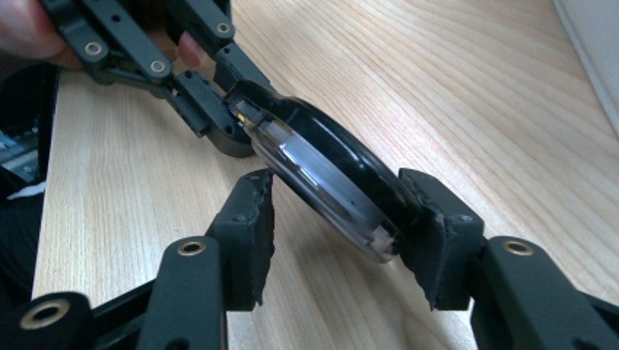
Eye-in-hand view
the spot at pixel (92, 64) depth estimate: 4.8 inches.
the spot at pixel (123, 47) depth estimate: 4.9 inches.
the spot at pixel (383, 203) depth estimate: 2.9 inches.
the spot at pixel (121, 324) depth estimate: 2.3 inches.
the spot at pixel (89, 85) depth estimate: 8.6 inches.
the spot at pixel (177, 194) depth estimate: 5.7 inches.
